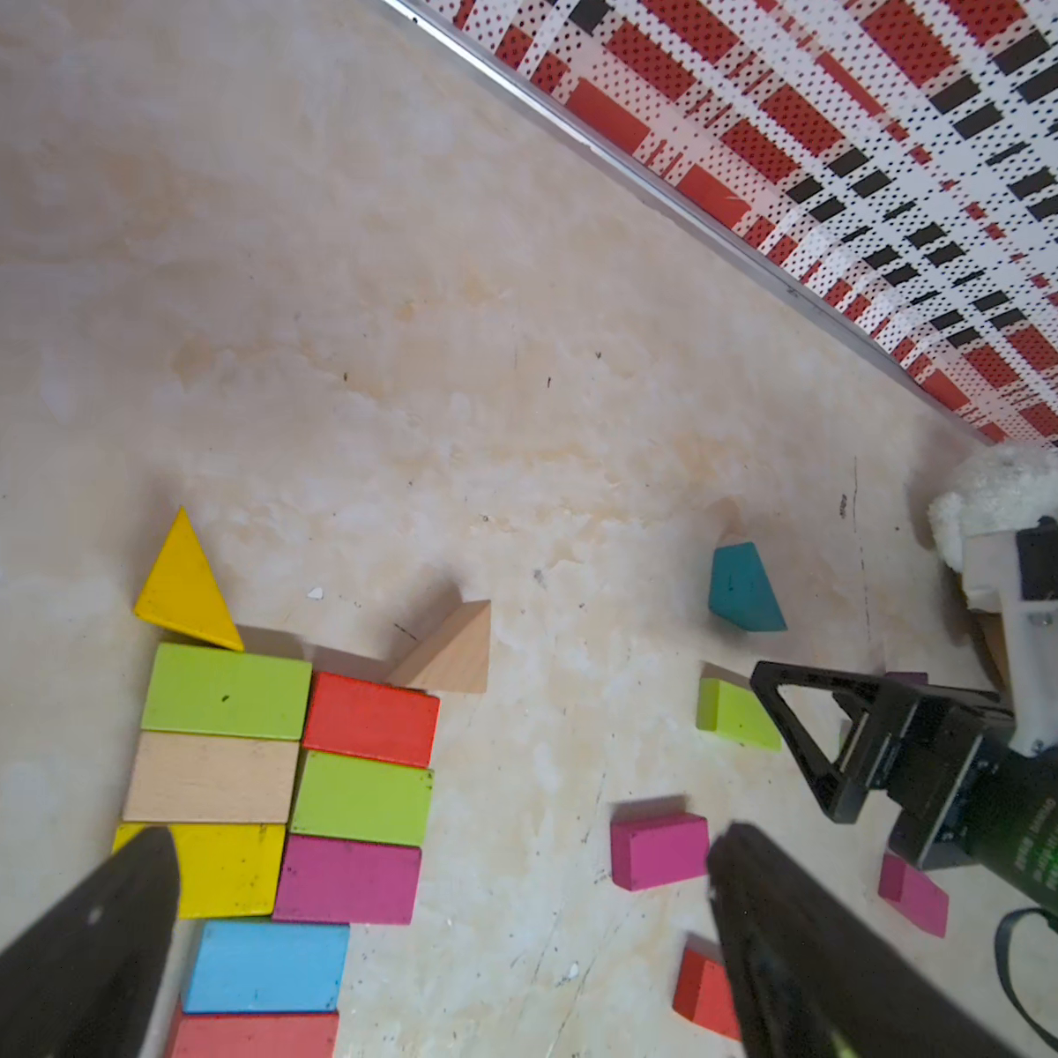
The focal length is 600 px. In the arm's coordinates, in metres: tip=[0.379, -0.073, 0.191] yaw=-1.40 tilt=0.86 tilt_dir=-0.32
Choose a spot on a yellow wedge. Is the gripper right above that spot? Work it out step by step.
Yellow wedge: pixel (184, 587)
Spot straight below the gripper: (246, 761)
Gap right in the image ~ -0.030 m
Gap up in the image ~ 0.060 m
Image right, in the arm's axes = (cos(yaw), sin(yaw)) = (cos(-1.40), sin(-1.40)) = (0.170, -0.985)
Image up, in the arm's axes = (-sin(yaw), cos(yaw)) = (0.985, 0.170)
Move = gap right * image right + gap up * image up = -0.030 * (0.170, -0.985) + 0.060 * (0.985, 0.170) = (0.054, 0.040) m
New position = tip + move = (0.379, -0.073) + (0.054, 0.040) = (0.433, -0.033) m
Distance to move = sqrt(0.054**2 + 0.040**2) = 0.067 m
Lined up (within 0.02 m)? 0.067 >= 0.02, so no
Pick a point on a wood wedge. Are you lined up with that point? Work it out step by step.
Wood wedge: pixel (449, 655)
Spot straight below the gripper: (246, 761)
Gap right in the image ~ 0.082 m
Gap up in the image ~ 0.040 m
Image right, in the arm's axes = (cos(yaw), sin(yaw)) = (cos(-1.40), sin(-1.40)) = (0.170, -0.985)
Image up, in the arm's axes = (-sin(yaw), cos(yaw)) = (0.985, 0.170)
Move = gap right * image right + gap up * image up = 0.082 * (0.170, -0.985) + 0.040 * (0.985, 0.170) = (0.053, -0.074) m
New position = tip + move = (0.379, -0.073) + (0.053, -0.074) = (0.432, -0.147) m
Distance to move = sqrt(0.053**2 + (-0.074)**2) = 0.091 m
Lined up (within 0.02 m)? 0.091 >= 0.02, so no
